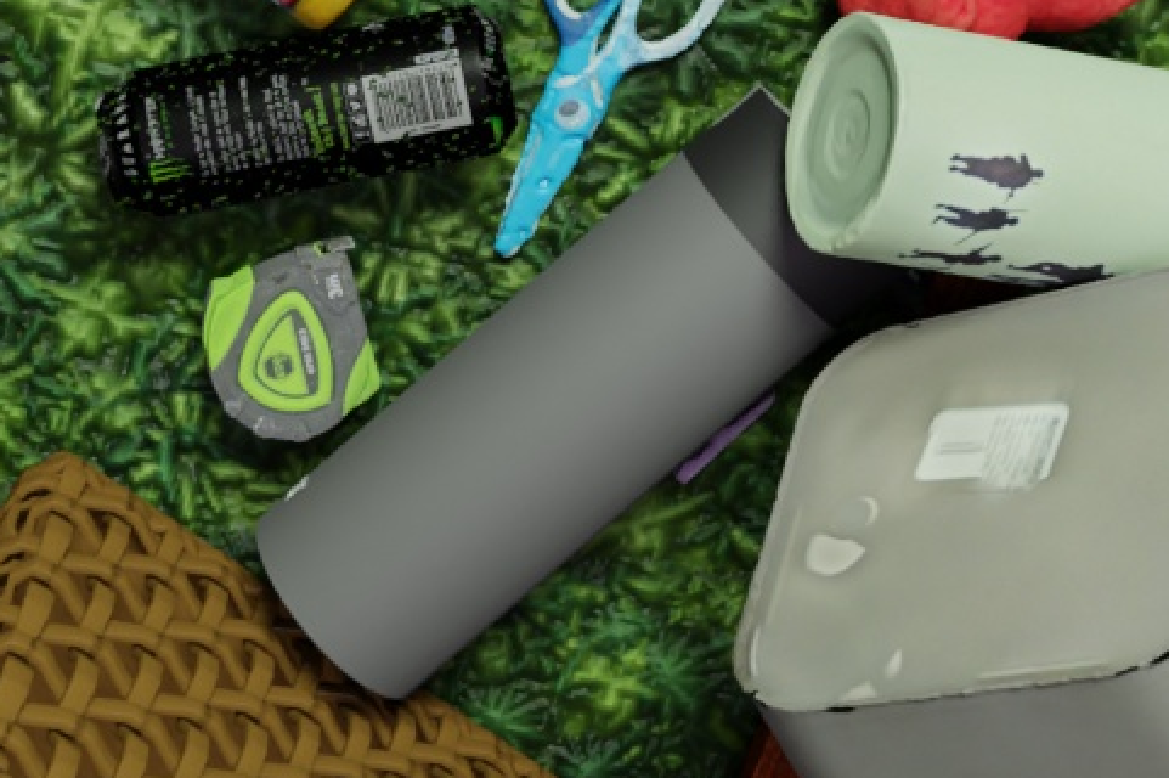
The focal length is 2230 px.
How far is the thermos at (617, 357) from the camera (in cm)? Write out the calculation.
Edge pixels: (291, 620), (786, 203)
Real size parallel to the image plane ≈ 22.6 cm
Apparent size = √((786 - 291)² + (620 - 203)²) = 647 px
Depth = focal length · real size / apparent size = 2230 · 22.6 / 647 = 77.9 cm
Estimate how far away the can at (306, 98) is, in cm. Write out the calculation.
Edge pixels: (96, 154), (509, 71)
Real size parallel to the image plane ≈ 14.2 cm
Apparent size = √((509 - 96)² + (154 - 71)²) = 421 px
Depth = focal length · real size / apparent size = 2230 · 14.2 / 421 = 75.2 cm
